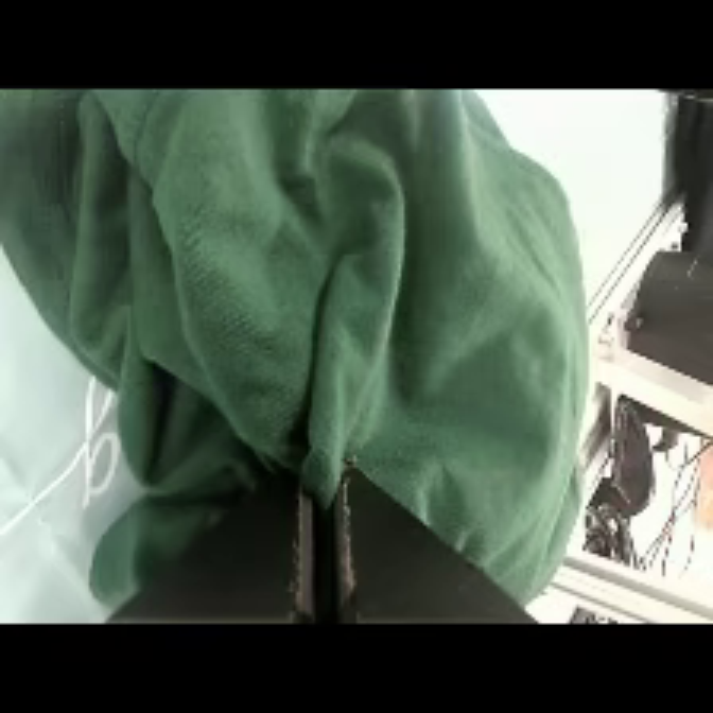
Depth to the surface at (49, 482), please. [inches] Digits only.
8.8
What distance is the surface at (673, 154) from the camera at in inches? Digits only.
24.4
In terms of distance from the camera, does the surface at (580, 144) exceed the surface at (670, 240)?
nope
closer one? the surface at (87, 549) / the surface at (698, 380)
surface at (87, 549)
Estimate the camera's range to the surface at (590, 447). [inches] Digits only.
23.2
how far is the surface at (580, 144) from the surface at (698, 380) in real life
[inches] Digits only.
7.4
